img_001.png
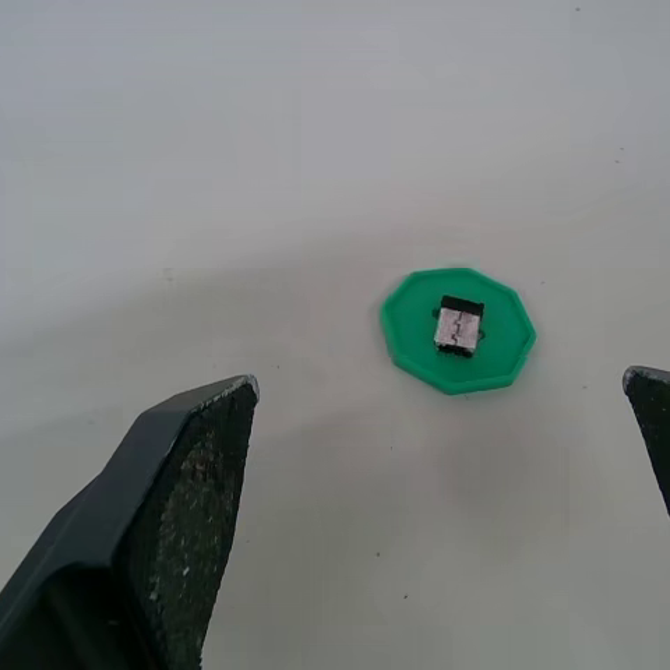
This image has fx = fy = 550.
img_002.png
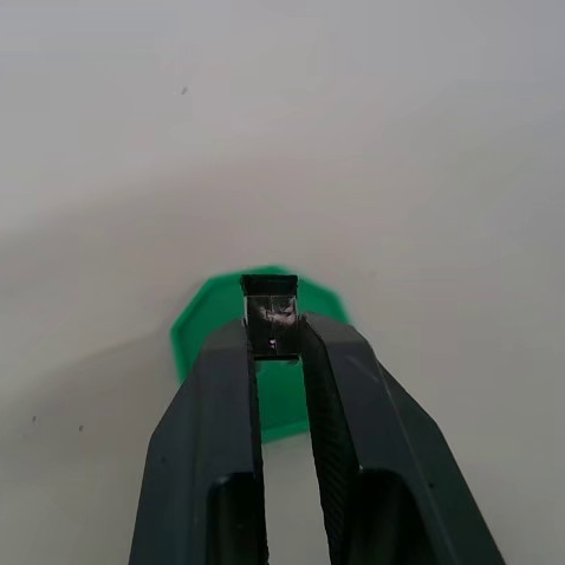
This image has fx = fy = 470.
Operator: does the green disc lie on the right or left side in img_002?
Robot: left
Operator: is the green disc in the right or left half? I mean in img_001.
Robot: right
